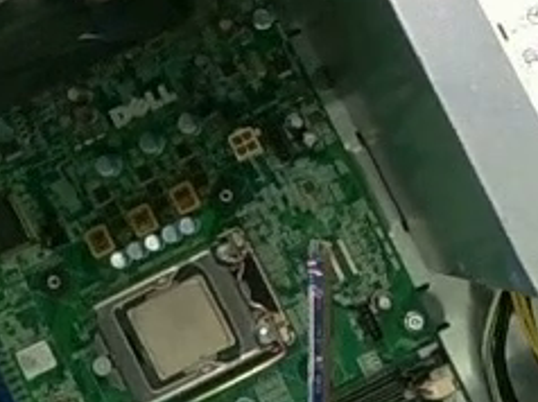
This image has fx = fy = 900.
Operator: For a two-finger grasp, how wide is the processor socket at (x=197, y=326)?
Robot: 66 mm.
Operator: How far away does the motherboard at (x=23, y=330) sit from the point where this was shot?
Robot: 348 mm.
